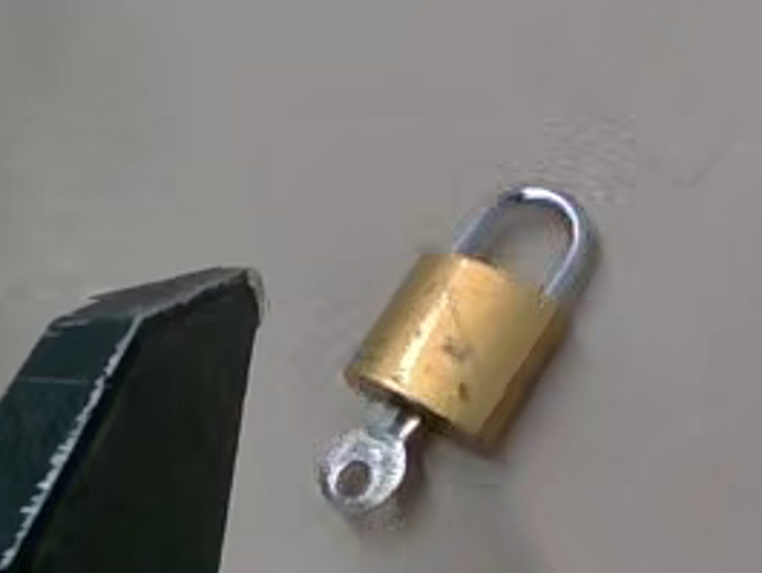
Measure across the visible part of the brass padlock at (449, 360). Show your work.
Physical span ≈ 6.0 cm
Endpoints: (355, 516), (552, 191)
Span in pixels = sqrt((552 - 355)^2 + (516 - 191)^2) = 380 px
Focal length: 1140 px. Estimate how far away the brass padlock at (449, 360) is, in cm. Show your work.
Depth = focal length * physical span / span in pixels = 1140 * 6.0 / 380 = 18.0 cm
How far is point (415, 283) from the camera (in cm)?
17.1
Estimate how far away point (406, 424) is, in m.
0.169
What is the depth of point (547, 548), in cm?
15.6
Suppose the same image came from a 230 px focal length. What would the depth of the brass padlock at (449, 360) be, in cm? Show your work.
Depth = focal length * physical span / span in pixels = 230 * 6.0 / 380 = 3.6 cm
